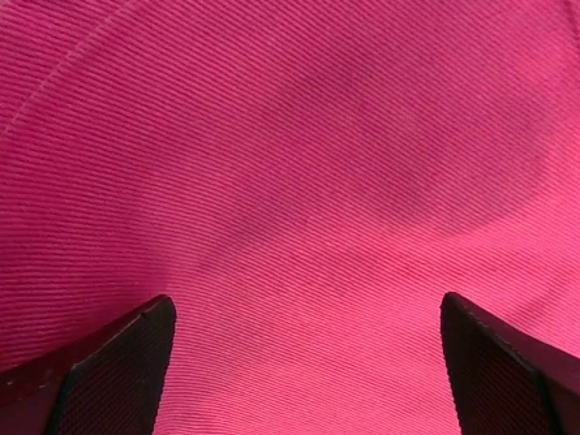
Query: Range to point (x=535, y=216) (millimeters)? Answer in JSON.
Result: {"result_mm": 174}
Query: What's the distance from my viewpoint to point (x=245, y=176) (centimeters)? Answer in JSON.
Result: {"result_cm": 15.2}
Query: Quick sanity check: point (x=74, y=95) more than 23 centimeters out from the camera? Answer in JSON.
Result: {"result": false}
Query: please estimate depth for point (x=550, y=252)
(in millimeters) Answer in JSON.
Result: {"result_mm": 182}
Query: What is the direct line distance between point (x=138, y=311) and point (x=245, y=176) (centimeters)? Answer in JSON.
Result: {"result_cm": 5.0}
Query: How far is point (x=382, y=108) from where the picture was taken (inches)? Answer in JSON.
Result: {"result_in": 6.0}
